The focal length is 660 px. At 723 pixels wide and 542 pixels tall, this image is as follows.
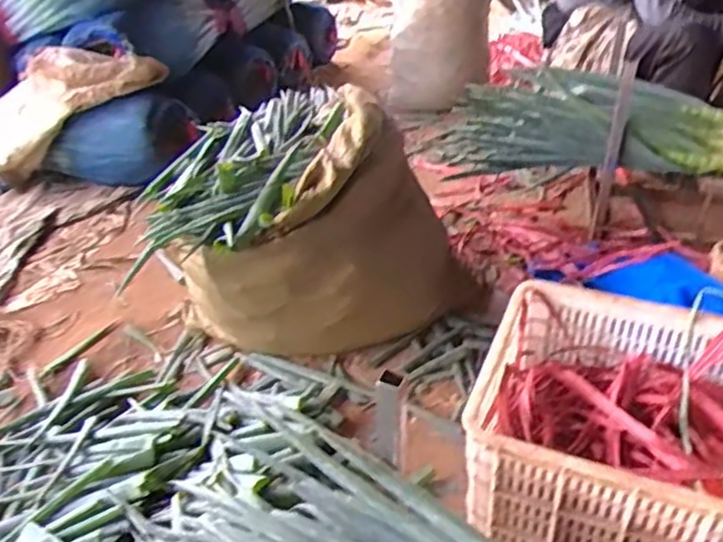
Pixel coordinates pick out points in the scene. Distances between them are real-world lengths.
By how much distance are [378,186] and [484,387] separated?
47.9 centimetres

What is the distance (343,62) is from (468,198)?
3.561 ft

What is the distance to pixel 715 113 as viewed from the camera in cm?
175.3

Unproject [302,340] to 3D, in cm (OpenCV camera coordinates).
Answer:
(-12.0, 14.1, 133.0)

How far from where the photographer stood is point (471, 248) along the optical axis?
1664mm

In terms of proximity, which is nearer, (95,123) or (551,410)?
(551,410)

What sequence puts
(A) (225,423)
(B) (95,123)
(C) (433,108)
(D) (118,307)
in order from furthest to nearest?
(C) (433,108), (B) (95,123), (D) (118,307), (A) (225,423)

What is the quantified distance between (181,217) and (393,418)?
0.640 m

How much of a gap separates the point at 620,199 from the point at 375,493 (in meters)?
1.370

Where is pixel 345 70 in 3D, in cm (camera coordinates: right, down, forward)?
(-6.5, -80.1, 263.1)

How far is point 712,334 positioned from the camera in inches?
38.31

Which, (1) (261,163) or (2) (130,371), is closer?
(1) (261,163)

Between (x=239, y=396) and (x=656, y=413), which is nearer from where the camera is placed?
(x=656, y=413)

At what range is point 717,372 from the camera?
103.1 centimetres

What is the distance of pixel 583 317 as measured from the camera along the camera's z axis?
3.496 ft

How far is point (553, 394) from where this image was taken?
104.1cm

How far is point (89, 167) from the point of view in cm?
177.3

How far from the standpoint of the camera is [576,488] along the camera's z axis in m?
0.822

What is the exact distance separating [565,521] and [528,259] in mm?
839

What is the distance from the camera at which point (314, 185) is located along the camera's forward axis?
1158mm

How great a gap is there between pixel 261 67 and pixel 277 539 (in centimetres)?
181.4

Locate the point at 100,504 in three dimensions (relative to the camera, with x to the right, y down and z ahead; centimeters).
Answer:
(-40.2, 36.0, 101.3)

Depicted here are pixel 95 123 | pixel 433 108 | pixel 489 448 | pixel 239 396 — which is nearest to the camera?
pixel 489 448
